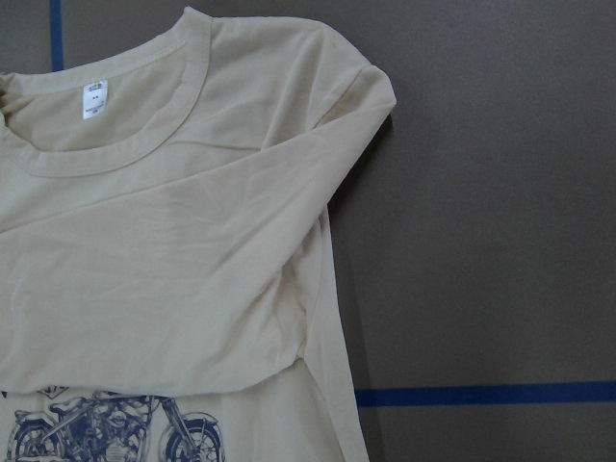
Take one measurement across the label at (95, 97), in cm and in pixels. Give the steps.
Real size: about 2.4 cm
Edge pixels: (95, 82), (95, 115)
Apparent size = 115 - 82 = 33 px
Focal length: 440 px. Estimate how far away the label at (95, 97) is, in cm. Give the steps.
Distance = focal length * real size / apparent size = 440 * 2.4 / 33 = 32.0 cm
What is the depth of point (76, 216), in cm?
30.7
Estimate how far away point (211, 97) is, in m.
0.288
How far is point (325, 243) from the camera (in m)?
0.257
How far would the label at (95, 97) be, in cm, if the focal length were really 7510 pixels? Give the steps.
Distance = focal length * real size / apparent size = 7510 * 2.4 / 33 = 546.2 cm
